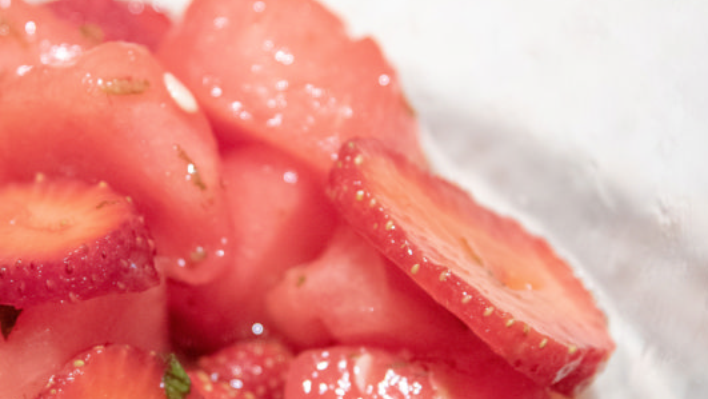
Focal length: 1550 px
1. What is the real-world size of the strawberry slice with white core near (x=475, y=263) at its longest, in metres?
about 0.033 metres
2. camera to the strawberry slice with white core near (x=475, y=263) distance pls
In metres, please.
about 0.154 metres
